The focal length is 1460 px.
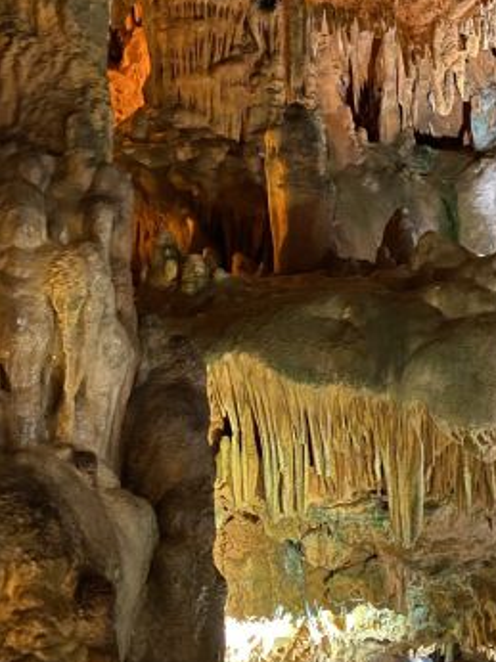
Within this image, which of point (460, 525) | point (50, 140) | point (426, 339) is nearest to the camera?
point (50, 140)

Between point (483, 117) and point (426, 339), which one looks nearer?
point (426, 339)

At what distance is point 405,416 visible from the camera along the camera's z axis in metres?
8.45

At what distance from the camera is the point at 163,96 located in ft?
39.0

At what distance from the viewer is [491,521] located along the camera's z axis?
10.4m

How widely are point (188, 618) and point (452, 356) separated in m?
3.62

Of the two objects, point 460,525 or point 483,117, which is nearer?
point 460,525

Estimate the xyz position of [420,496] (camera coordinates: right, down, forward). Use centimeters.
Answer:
(103, 99, 875)

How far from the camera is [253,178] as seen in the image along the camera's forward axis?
11.4m

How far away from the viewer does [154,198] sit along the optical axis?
1112 cm

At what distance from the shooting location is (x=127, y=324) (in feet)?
15.8

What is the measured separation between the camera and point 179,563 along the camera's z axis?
4954 mm

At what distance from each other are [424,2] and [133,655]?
25.7ft

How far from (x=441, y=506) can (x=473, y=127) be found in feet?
19.7

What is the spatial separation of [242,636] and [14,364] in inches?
316

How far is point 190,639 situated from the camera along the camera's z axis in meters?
4.97

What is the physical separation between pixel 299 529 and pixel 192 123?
3.47 m

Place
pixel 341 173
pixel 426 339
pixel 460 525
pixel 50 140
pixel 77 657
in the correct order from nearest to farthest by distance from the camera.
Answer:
pixel 77 657
pixel 50 140
pixel 426 339
pixel 460 525
pixel 341 173

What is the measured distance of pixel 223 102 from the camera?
38.7ft

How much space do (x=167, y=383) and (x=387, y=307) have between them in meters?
3.55

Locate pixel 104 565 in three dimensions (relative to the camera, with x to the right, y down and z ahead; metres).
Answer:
(-0.42, 0.69, 4.43)

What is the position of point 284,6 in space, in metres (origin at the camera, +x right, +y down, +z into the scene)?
(0.29, -2.60, 11.58)

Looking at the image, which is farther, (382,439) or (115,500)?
(382,439)
